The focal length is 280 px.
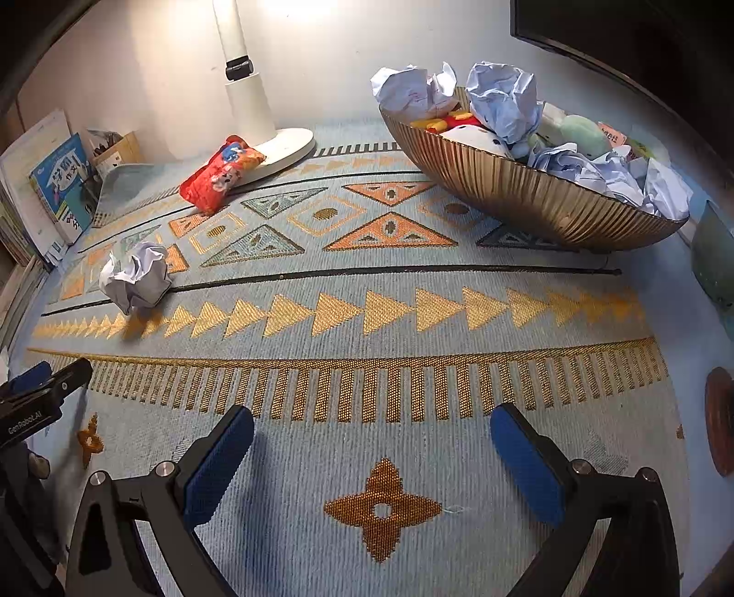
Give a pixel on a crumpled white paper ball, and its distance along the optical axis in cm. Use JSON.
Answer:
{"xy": [134, 275], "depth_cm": 13.9}

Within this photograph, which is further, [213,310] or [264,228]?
[264,228]

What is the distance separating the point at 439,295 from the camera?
0.152 metres

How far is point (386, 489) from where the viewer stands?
0.099m

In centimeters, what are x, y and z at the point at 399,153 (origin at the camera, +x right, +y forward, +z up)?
(3.2, 26.5, 18.5)

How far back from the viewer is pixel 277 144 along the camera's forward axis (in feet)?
0.928

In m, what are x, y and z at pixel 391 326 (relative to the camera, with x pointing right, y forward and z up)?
(0.011, 0.143, -0.001)

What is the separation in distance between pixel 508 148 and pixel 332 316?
0.505ft

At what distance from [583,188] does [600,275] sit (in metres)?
0.103

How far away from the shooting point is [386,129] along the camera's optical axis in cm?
31.6

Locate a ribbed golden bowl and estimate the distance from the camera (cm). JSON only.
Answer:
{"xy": [518, 194], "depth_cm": 11.3}

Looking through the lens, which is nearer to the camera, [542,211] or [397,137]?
[542,211]

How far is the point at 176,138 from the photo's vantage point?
1.082ft

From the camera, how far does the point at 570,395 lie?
0.363ft

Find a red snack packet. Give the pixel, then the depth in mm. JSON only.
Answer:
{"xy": [219, 173], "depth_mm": 217}

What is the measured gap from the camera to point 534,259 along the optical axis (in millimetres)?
162

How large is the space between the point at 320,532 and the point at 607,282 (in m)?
0.228

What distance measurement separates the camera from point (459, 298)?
14.9 centimetres

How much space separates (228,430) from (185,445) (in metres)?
0.056

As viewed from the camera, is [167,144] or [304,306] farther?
[167,144]
